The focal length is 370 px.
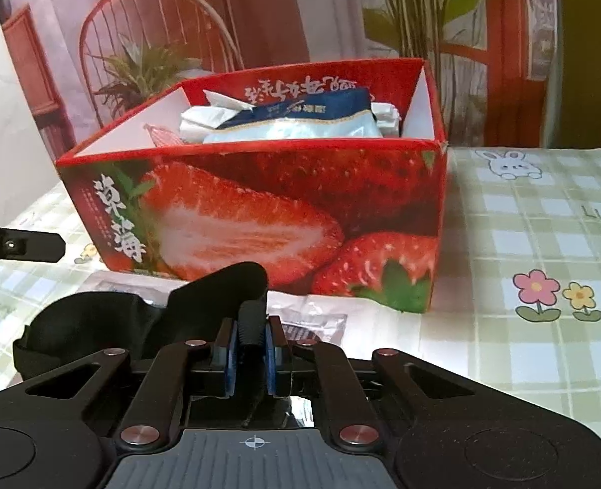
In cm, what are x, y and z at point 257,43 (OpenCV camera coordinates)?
(-6.0, -32.1, 53.1)

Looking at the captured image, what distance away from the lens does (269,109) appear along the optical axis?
33.8 cm

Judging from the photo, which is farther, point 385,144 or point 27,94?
point 27,94

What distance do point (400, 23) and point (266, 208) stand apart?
1.385 ft

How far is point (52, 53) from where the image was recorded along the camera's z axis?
2.149 ft

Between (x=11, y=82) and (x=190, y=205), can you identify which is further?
(x=11, y=82)

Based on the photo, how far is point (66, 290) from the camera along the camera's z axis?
1.082ft

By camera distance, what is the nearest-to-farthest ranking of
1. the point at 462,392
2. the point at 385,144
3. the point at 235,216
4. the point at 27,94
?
the point at 462,392
the point at 385,144
the point at 235,216
the point at 27,94

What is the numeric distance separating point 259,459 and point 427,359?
0.199 m

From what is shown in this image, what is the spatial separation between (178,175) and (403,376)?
0.204m

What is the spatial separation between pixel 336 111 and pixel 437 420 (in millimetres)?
285

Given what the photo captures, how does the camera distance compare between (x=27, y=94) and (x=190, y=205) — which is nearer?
(x=190, y=205)

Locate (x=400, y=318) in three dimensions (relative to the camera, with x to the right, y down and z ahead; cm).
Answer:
(7.1, 5.1, 25.2)

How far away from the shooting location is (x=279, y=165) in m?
0.210

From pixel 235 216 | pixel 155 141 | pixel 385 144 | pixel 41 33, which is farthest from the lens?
pixel 41 33

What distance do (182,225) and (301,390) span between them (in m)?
0.199

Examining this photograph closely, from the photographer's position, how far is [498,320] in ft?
0.771

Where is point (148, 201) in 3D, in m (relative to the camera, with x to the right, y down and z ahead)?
(-0.112, -0.032, 0.259)

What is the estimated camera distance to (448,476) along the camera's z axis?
0.150 feet

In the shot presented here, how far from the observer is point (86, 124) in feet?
2.499

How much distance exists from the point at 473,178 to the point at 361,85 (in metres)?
0.162

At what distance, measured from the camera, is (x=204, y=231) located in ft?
0.855

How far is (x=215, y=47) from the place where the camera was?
545 mm
